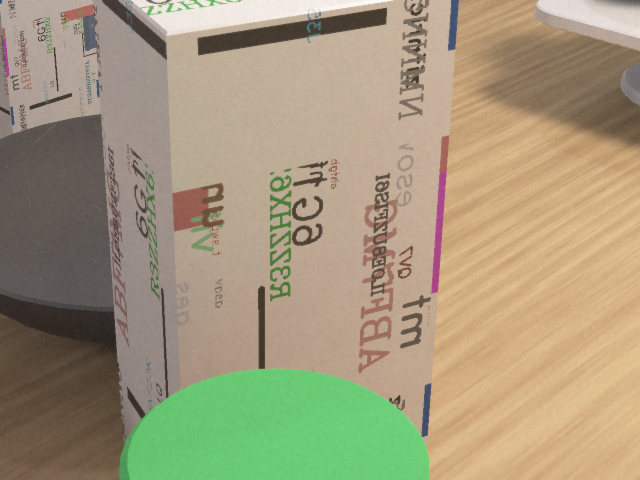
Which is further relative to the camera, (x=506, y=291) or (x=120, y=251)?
(x=506, y=291)

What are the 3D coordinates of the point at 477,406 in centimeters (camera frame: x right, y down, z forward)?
(6.0, 6.3, 50.4)

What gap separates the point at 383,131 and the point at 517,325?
0.599ft

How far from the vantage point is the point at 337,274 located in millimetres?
413

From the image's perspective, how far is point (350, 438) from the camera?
1.070 feet

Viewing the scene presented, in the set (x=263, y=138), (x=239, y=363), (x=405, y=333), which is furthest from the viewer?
(x=405, y=333)

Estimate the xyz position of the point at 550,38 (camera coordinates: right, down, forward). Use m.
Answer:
(0.148, -0.129, 0.852)

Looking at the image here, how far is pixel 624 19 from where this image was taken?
69.3cm

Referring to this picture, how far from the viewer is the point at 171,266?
387 mm

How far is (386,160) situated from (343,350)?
0.067m

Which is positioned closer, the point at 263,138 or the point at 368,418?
the point at 368,418

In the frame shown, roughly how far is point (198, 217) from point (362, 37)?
0.228 ft

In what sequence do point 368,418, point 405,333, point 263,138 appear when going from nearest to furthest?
point 368,418
point 263,138
point 405,333

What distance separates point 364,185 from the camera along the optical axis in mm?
403

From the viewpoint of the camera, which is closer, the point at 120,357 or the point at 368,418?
the point at 368,418

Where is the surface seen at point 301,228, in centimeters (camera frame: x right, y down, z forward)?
(-0.6, -0.3, 39.9)

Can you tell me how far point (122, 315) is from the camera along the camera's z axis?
1.462ft

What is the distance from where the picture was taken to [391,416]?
0.334 m

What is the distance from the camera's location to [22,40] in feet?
2.144

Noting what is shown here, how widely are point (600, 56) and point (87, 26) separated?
32.8 cm

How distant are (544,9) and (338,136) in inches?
13.69

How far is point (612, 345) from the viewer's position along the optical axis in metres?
0.542

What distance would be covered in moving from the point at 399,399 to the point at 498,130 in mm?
306
